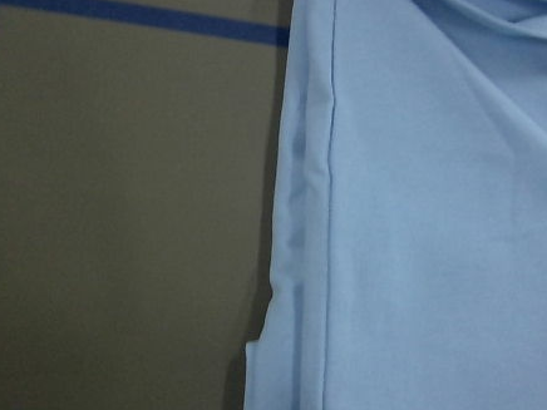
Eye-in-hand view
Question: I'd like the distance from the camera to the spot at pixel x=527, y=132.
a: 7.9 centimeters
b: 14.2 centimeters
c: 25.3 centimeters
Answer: c

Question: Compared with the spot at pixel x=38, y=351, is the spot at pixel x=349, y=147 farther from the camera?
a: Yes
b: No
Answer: a

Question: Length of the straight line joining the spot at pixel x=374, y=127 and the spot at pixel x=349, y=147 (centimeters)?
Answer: 1.5 centimeters

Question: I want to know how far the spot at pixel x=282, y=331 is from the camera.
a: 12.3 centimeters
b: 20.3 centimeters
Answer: b

